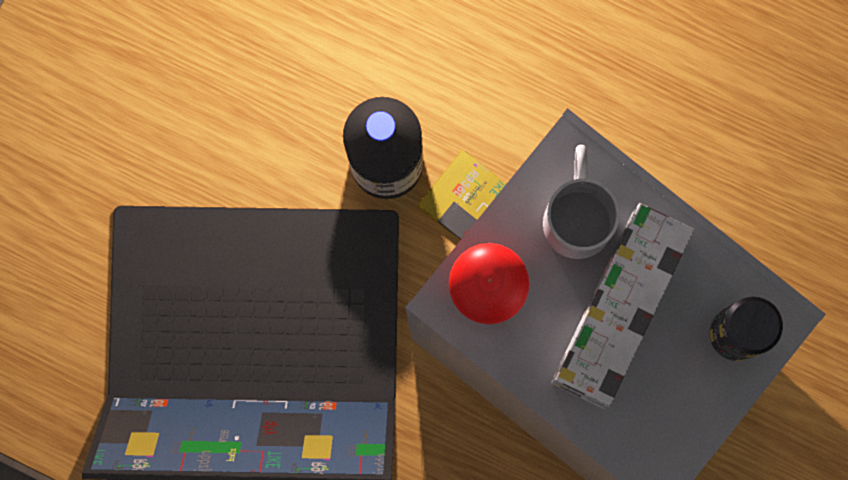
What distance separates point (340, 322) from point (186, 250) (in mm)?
203

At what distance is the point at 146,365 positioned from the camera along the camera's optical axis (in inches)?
112.56

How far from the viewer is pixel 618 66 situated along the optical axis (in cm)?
290.3

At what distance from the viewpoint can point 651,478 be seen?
2307mm

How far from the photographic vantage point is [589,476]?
269.8cm

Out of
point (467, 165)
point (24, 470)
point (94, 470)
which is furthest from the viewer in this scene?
point (24, 470)

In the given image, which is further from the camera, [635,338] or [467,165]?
[467,165]

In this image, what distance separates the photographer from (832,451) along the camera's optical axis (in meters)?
2.86

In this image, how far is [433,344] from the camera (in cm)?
259.0

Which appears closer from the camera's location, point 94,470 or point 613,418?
point 613,418

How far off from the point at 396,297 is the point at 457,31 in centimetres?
33.1

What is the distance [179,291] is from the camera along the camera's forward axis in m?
2.87

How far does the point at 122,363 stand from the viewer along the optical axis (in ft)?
9.38

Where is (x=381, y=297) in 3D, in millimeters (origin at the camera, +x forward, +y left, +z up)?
(2866, 51, -68)

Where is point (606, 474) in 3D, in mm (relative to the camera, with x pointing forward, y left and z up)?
(2383, -181, -232)

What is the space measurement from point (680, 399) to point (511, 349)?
16.9 centimetres

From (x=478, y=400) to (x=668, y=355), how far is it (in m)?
0.58
